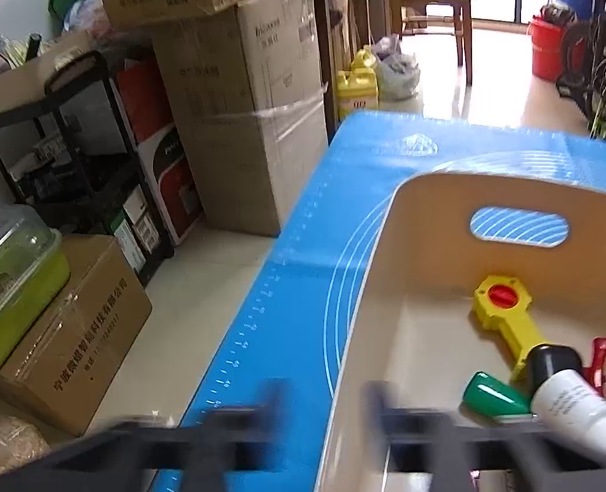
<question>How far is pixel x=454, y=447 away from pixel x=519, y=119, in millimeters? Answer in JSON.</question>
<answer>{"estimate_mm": 1821}</answer>
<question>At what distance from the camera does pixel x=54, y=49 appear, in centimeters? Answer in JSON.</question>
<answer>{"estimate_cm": 70.3}</answer>
